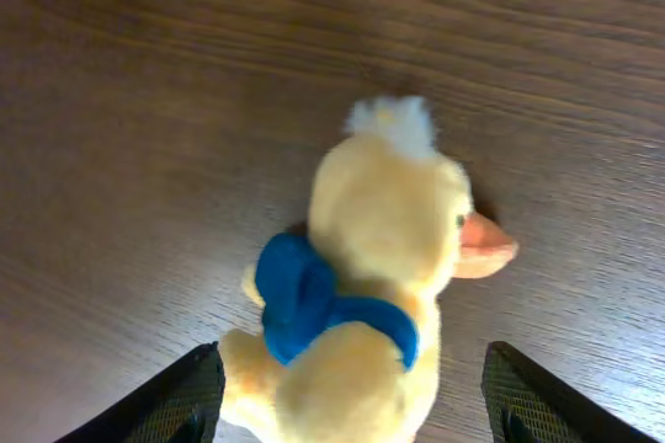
Q: How much space is there between your fingertips and the toy at pixel (345, 284)?
A: approximately 2.1 centimeters
